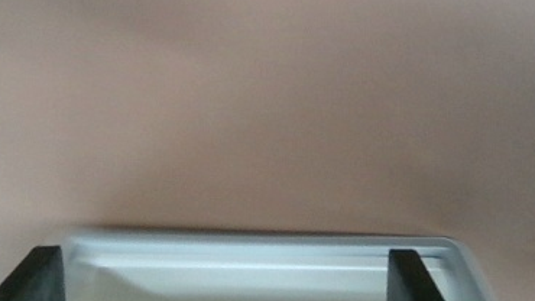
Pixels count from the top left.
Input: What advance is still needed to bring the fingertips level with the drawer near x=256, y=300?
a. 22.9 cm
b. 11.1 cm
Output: a
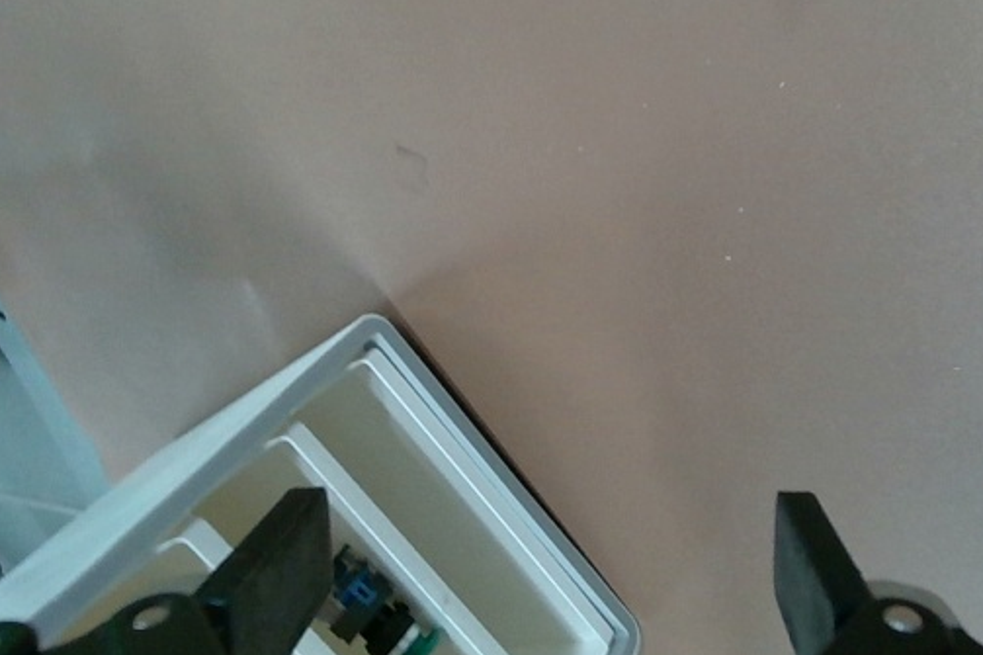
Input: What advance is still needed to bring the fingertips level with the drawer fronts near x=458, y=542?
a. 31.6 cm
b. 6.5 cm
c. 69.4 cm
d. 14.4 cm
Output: a
